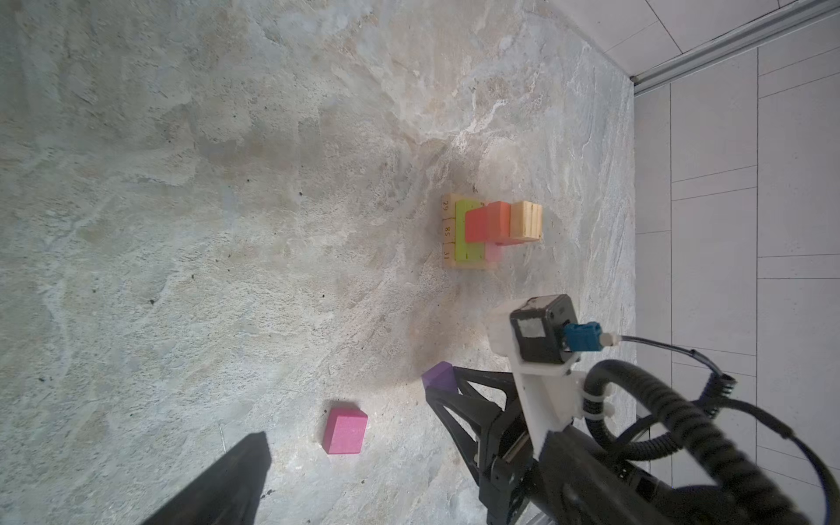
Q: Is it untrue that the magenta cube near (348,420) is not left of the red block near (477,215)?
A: yes
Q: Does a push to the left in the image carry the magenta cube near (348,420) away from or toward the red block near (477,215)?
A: away from
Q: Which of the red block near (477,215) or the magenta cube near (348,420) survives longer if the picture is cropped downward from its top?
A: the magenta cube
